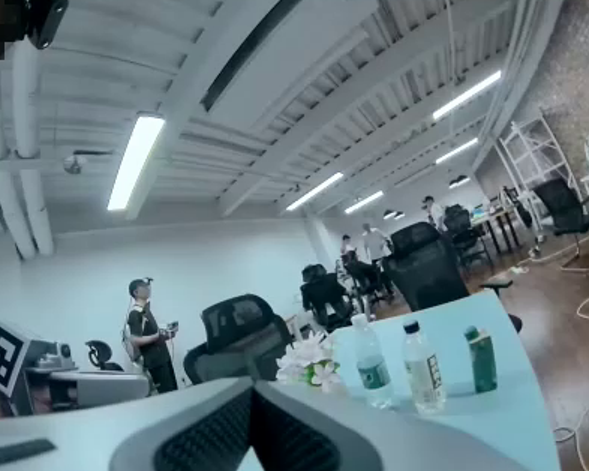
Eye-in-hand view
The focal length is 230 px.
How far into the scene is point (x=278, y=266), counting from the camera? It's about 173.3 in away.
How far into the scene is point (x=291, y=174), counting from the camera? It's about 176.7 in away.
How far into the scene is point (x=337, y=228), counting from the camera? It's about 208.7 in away.
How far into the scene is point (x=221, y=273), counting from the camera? It's about 139.3 in away.
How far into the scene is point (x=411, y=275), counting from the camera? It's about 56.3 in away.
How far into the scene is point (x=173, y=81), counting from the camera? It's about 64.8 in away.
